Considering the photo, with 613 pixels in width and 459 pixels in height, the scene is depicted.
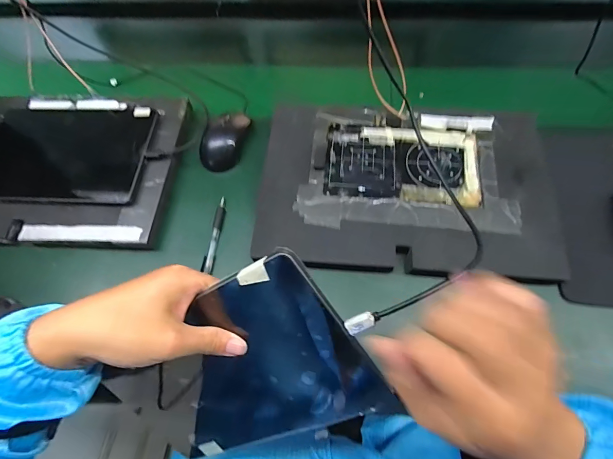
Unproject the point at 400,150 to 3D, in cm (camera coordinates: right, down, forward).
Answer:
(13.6, -11.4, 47.8)

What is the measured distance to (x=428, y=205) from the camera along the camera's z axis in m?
0.440

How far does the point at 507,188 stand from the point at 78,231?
57.9 centimetres

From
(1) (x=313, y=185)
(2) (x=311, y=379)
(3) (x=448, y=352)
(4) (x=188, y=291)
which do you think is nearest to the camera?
(3) (x=448, y=352)

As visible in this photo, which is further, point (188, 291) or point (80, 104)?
point (80, 104)

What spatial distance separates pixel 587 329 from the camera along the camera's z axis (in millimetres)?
393

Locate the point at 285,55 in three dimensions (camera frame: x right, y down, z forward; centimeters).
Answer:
(-5.1, -41.7, 79.5)

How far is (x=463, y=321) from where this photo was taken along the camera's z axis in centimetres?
19.2

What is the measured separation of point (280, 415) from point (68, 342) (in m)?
0.265

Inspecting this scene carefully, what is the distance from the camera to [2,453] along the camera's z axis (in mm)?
241

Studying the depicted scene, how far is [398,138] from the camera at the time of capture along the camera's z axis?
48.7cm

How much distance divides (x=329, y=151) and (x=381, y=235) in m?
0.149

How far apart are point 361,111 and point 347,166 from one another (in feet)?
0.347

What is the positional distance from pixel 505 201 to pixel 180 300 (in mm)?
410

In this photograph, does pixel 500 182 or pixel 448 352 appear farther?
pixel 500 182

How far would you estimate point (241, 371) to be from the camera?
0.431m

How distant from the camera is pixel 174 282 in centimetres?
26.0

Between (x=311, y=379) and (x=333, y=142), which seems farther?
(x=333, y=142)

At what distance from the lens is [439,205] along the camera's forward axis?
437 millimetres

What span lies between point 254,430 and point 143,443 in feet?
1.933

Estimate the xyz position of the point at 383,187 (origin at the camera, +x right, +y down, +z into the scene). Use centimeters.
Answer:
(10.6, -5.8, 45.4)

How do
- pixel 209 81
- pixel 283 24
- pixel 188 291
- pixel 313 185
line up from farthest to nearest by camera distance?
1. pixel 283 24
2. pixel 209 81
3. pixel 313 185
4. pixel 188 291

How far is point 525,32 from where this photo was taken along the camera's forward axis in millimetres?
590
